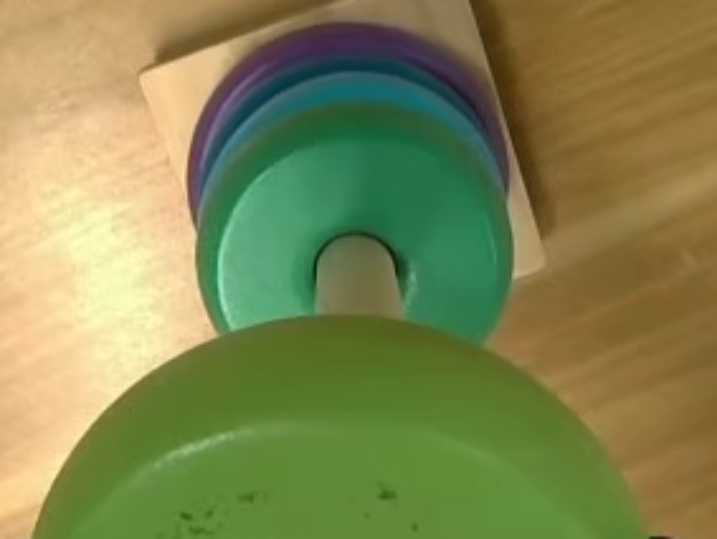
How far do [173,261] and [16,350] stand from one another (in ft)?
0.180

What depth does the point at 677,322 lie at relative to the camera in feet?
0.964

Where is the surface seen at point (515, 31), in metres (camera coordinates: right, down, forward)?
(0.042, -0.063, 0.263)

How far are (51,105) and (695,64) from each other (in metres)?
0.174

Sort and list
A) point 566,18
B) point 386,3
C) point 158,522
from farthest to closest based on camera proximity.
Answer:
point 566,18 → point 386,3 → point 158,522

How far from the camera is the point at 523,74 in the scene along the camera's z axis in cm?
26.7

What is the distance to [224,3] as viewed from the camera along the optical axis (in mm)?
258

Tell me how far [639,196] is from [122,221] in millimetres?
145

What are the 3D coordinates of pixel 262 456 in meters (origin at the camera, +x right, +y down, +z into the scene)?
(-0.007, 0.014, 0.074)

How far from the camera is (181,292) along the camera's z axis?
284mm

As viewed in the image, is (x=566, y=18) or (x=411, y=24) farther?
(x=566, y=18)

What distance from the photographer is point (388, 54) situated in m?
0.216

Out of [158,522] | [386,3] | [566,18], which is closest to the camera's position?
[158,522]

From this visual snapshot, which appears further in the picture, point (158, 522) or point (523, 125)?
point (523, 125)

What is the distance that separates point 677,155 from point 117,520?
0.764 feet

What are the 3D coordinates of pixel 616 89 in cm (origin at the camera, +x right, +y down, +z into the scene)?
(7.0, -4.9, 27.0)

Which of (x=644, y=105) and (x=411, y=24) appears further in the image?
(x=644, y=105)

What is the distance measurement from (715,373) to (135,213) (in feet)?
0.580

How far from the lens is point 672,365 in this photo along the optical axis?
298 millimetres

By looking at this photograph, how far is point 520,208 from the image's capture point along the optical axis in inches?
10.12

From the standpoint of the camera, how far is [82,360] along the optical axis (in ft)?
0.951

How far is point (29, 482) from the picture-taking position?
30.2cm
